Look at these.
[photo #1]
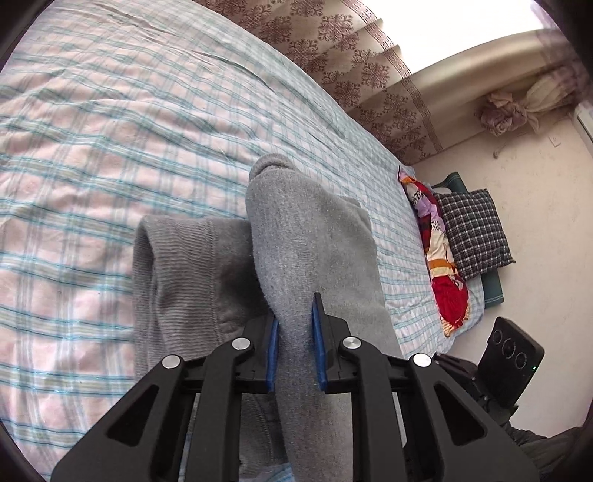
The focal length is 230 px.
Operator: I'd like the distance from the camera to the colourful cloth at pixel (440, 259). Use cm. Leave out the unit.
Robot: 71.7
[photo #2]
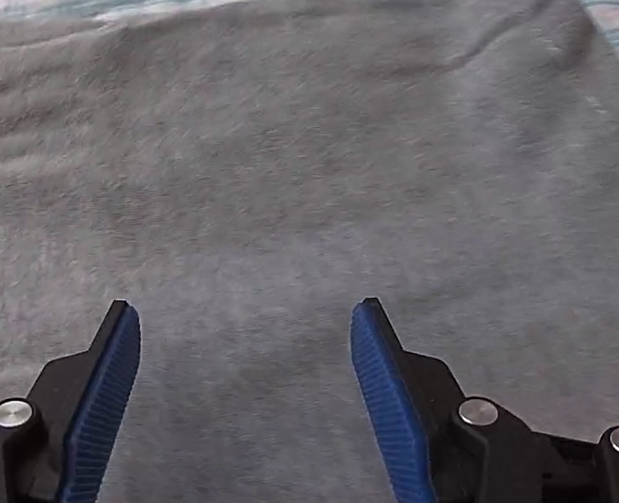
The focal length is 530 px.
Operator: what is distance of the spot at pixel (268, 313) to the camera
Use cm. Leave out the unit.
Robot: 15.7
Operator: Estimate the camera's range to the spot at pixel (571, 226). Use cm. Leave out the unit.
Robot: 17.0
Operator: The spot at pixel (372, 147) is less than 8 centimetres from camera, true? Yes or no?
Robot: No.
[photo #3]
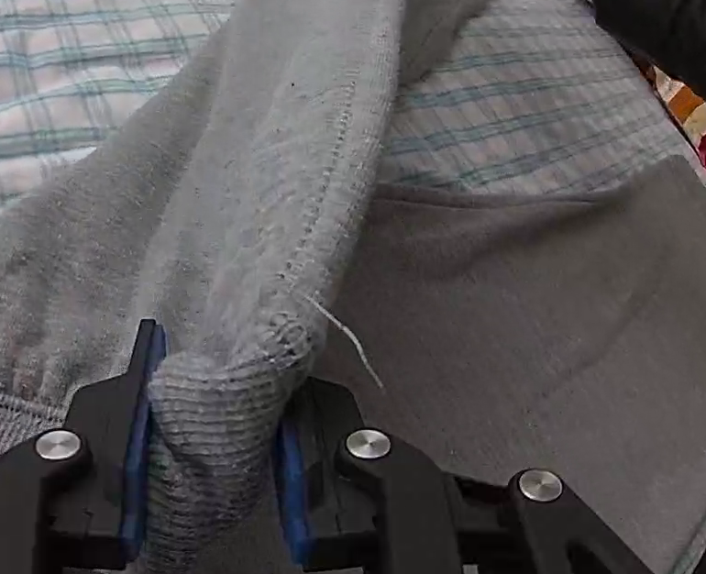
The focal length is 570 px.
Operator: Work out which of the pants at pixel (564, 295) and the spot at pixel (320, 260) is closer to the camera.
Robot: spot at pixel (320, 260)
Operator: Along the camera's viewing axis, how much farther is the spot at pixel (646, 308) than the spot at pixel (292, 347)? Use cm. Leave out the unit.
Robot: 28.1
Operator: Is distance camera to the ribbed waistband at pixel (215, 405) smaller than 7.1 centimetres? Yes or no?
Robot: No.
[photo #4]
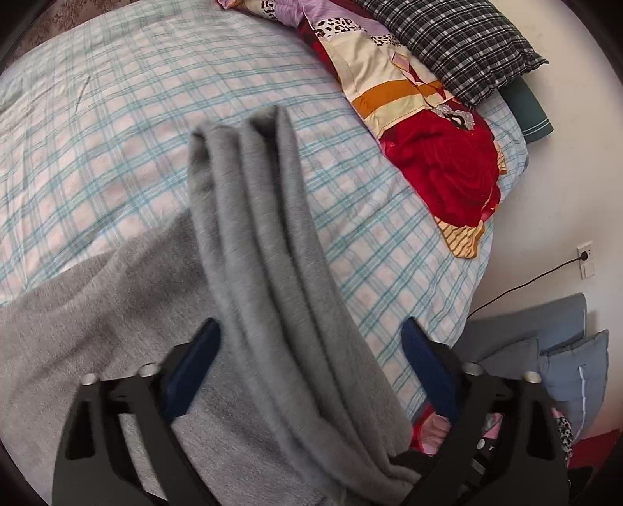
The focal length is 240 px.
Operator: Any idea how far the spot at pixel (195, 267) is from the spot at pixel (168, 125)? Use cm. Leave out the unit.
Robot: 14.1
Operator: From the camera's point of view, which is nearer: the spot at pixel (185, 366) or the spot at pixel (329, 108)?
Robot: spot at pixel (185, 366)
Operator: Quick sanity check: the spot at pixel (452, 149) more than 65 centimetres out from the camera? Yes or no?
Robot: No.
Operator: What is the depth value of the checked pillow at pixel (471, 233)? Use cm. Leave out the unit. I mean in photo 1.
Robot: 83.1
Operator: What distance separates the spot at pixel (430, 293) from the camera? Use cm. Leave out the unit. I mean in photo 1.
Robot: 64.5
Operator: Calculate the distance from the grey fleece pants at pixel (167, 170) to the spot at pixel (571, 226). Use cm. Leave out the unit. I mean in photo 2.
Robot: 14.6
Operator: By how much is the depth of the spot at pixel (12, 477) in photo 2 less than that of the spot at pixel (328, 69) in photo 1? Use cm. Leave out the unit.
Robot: 62.4
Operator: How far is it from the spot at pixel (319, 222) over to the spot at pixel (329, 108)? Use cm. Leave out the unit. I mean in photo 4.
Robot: 16.9
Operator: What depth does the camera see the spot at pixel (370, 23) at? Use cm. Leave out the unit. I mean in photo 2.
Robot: 22.0
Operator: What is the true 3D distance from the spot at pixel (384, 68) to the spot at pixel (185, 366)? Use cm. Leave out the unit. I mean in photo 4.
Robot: 41.8
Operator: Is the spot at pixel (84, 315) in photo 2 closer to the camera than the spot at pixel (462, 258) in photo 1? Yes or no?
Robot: Yes.
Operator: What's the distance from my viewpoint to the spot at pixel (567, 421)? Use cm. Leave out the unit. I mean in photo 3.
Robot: 28.7
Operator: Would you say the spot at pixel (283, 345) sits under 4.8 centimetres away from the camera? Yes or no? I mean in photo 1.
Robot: No.
